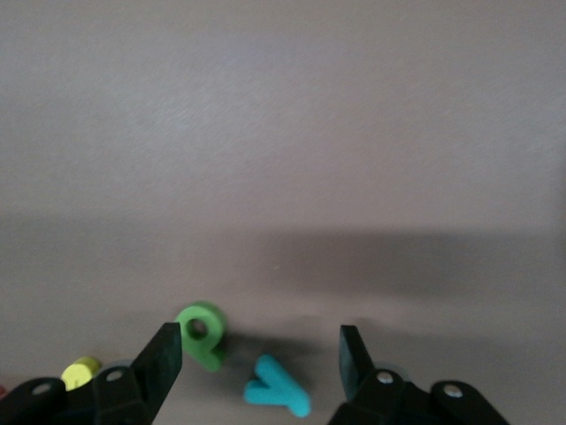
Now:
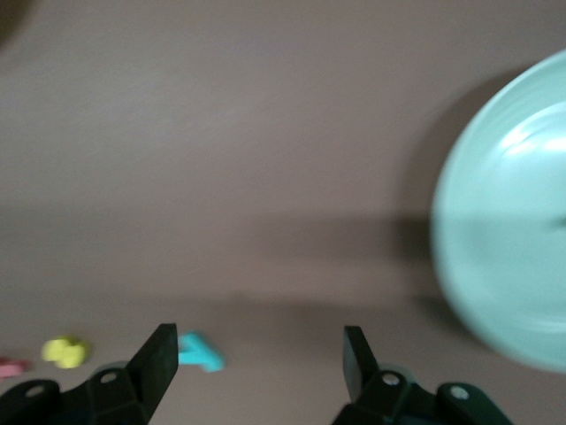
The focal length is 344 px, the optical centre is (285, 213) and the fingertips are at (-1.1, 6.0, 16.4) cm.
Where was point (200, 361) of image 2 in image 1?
[286, 400]
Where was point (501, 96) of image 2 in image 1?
out of view
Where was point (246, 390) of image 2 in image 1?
out of view
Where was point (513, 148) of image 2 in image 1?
out of view
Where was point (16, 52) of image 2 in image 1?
out of view
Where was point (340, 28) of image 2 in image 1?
out of view
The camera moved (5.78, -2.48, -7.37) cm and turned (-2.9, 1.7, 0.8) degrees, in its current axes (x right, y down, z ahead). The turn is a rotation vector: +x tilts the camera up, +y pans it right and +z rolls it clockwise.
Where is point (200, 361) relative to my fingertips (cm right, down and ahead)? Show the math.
Match in image 1: (286, 400)
Lens distortion: small
With the camera's turn undone = (286, 400) rotated by (2.9, -1.7, -0.8) degrees = (278, 378)
Shift in x = 278 - 200 = 78 px
Pixels from centre = 278 - 285 = -7 px
Depth = (focal length · move right - pixels from centre · move ahead) / shift = (344 · 5.78 - (-7) · (-7.37)) / 78 = (1988.32 - 51.59) / 78 = 1936.73 / 78 = 24.8 cm
Right of the camera = (x - centre x) · depth / focal length = (200 - 285) · 24.8 / 344 = -6.1 cm
Down from the camera = (y - centre y) · depth / focal length = (361 - 213) · 24.8 / 344 = 10.7 cm
Offset = (right, down, depth) - fingertips = (-6.1, 10.7, 24.8) - (-1.1, 6.0, 16.4) = (-5.0, 4.7, 8.4) cm
Would closing now pinch that exact spot? no
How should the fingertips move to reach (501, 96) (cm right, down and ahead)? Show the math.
Match in image 1: out of view, so can't triangulate
Estimated depth ≈ 19.7 cm
Right of the camera ≈ 12.6 cm
Down from the camera ≈ -6.8 cm
Offset = (right, down, depth) - fingertips = (12.6, -6.8, 19.7) - (-1.1, 6.0, 16.4) = (13.7, -12.8, 3.3) cm
Would closing now pinch that exact spot? no
